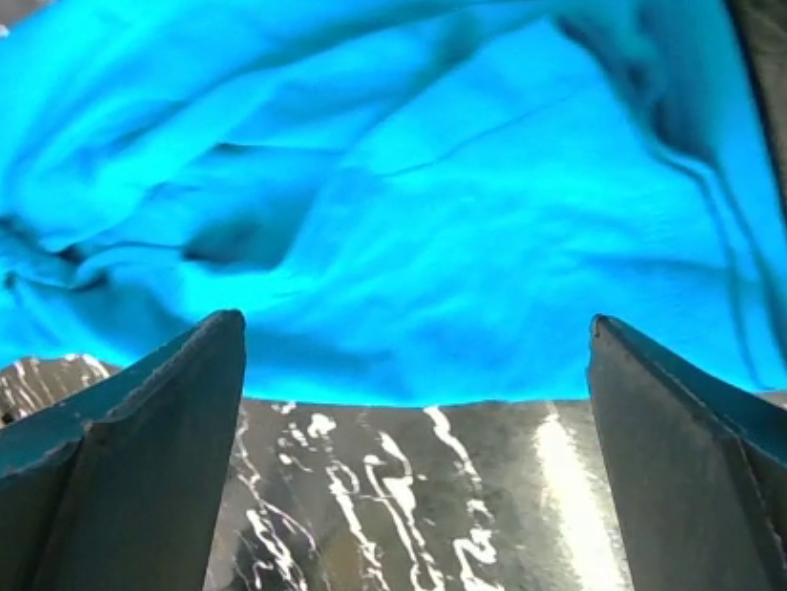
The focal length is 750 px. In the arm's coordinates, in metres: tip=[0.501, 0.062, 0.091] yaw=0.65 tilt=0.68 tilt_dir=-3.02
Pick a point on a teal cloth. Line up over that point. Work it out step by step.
Teal cloth: pixel (405, 100)
Going straight down, the gripper lands at: (553, 200)
Offset right in the image ≈ -0.046 m
Offset up in the image ≈ 0.017 m
Image right, in the arm's axes = (cos(yaw), sin(yaw)) = (cos(0.65), sin(0.65)) = (0.796, 0.605)
Image up, in the arm's axes = (-sin(yaw), cos(yaw)) = (-0.605, 0.796)
Move = offset right * image right + offset up * image up = -0.046 * (0.796, 0.605) + 0.017 * (-0.605, 0.796) = (-0.047, -0.014) m
Goal = tip + move = (0.501, 0.062) + (-0.047, -0.014) = (0.454, 0.048) m
Distance to move = sqrt((-0.047)^2 + (-0.014)^2) = 0.049 m
Lined up before moving (within 0.02 m)? 0.049 >= 0.02, so no
